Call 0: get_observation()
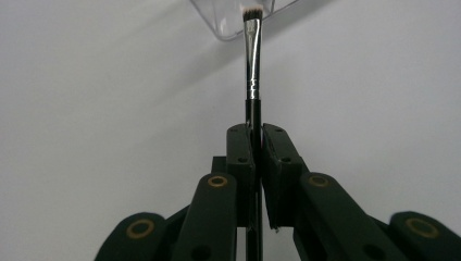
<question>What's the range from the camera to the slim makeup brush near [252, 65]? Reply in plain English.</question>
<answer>95 mm.</answer>
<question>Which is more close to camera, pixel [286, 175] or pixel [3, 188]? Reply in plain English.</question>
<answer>Pixel [286, 175] is nearer.</answer>
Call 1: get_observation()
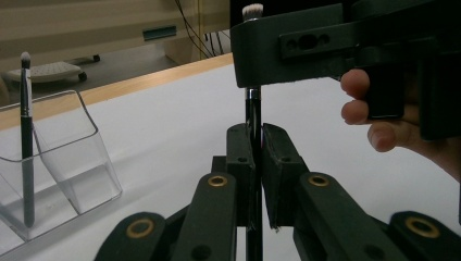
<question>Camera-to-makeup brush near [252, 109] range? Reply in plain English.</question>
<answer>Close to 92 mm.</answer>
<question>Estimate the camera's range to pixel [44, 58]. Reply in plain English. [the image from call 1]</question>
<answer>1156 mm.</answer>
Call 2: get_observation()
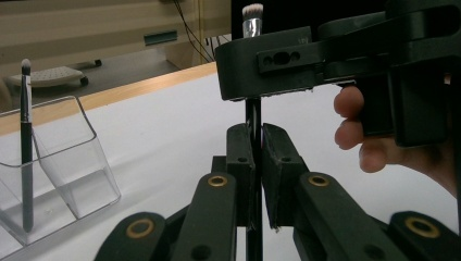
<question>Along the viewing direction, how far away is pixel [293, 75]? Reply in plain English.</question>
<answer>It's 80 mm away.</answer>
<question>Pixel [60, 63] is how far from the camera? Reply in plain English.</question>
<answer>It's 1206 mm away.</answer>
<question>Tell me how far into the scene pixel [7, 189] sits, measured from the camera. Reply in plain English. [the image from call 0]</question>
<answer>Roughly 150 mm from the viewpoint.</answer>
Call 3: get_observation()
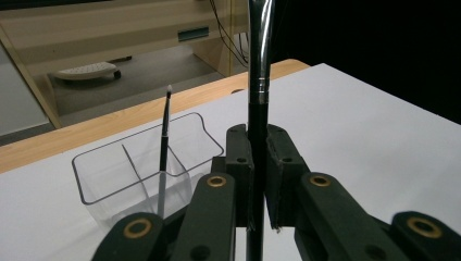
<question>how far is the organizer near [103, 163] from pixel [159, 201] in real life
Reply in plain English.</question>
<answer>Around 66 mm, point to point.</answer>
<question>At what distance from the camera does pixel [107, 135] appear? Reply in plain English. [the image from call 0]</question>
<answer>Pixel [107, 135] sits about 157 mm away.</answer>
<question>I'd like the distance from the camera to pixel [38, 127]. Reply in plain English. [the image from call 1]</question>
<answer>218 mm.</answer>
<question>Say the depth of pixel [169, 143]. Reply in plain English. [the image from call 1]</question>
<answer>Its depth is about 317 mm.</answer>
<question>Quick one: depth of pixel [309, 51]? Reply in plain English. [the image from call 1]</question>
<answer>I'd say 78 mm.</answer>
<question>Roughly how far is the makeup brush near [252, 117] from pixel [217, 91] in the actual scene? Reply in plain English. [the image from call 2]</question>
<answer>approx 361 mm</answer>
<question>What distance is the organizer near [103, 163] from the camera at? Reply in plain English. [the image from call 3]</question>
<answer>The camera is 226 mm from the organizer near [103, 163].</answer>
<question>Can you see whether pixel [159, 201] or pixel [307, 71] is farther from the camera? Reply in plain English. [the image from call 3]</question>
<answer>It's pixel [307, 71].</answer>
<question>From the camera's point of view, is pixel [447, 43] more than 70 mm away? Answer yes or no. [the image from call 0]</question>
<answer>Yes.</answer>
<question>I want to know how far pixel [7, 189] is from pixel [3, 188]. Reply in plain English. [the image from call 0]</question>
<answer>Close to 3 mm.</answer>
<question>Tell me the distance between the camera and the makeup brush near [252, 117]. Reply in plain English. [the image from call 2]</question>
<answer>The depth is 91 mm.</answer>
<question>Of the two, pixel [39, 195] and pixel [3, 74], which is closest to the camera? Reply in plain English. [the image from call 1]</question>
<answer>Pixel [39, 195] is closest.</answer>
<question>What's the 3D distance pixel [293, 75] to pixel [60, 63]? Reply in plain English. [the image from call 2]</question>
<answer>~1479 mm</answer>
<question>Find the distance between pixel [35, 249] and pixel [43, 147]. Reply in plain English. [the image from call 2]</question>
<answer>Straight line: 91 mm.</answer>
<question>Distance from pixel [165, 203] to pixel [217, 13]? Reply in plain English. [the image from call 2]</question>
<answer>Approximately 1597 mm.</answer>
